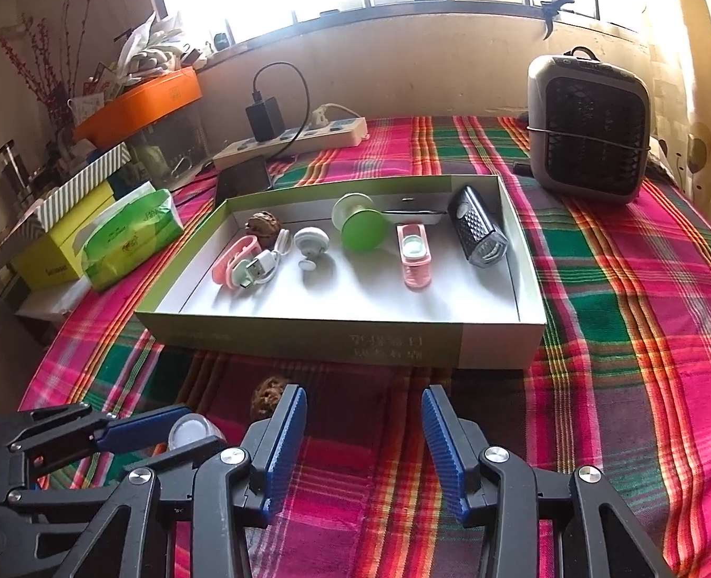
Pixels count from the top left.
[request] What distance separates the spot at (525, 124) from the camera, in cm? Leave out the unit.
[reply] 41.8
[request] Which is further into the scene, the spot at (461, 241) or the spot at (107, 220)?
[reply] spot at (107, 220)
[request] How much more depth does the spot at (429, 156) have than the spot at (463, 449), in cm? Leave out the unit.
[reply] 28.0
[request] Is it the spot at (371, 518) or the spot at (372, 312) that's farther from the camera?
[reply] spot at (372, 312)
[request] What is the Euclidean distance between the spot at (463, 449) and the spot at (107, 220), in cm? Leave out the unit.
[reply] 40.2
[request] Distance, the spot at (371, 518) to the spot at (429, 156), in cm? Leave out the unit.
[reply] 36.3
